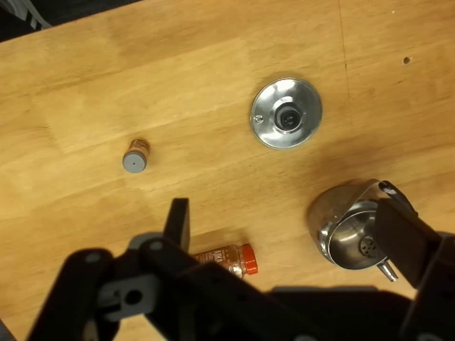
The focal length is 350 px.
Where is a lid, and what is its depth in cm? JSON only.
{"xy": [250, 259], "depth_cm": 51.4}
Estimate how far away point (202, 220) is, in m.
0.52
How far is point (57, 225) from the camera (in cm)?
50.0
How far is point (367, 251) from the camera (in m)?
0.49
